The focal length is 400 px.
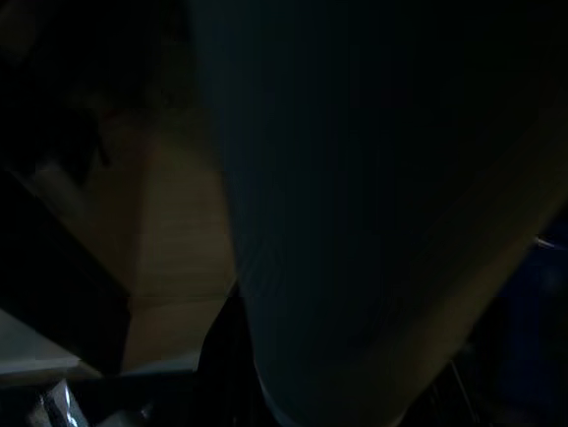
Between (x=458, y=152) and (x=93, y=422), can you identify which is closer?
(x=458, y=152)

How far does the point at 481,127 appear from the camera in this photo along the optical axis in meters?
0.04

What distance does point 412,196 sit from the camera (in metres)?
0.04

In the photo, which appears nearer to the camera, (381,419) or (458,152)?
(458,152)

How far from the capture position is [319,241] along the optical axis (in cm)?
4.8

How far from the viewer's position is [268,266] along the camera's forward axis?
5.4 centimetres

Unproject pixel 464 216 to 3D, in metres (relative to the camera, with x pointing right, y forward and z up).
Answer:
(0.020, 0.044, 0.000)

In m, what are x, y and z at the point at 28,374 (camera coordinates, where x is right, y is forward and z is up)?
(-0.552, 0.844, -0.347)

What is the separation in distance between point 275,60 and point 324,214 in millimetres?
18

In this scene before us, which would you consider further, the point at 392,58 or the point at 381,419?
the point at 381,419

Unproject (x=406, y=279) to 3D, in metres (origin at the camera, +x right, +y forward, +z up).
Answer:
(0.015, 0.048, -0.008)

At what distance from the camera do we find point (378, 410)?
6.3 cm

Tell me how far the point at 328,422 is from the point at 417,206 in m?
0.04

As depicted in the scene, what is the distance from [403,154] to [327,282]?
0.02m

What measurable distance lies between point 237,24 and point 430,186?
0.087 feet

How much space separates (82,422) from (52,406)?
8.9cm

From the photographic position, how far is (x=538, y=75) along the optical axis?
0.122 feet

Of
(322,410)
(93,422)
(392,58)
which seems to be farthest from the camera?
(93,422)

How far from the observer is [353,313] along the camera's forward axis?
2.05 inches

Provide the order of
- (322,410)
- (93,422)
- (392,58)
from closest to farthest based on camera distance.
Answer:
(392,58), (322,410), (93,422)

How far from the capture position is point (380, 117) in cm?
4.0

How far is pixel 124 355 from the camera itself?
863mm

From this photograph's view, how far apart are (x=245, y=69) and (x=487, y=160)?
27 mm
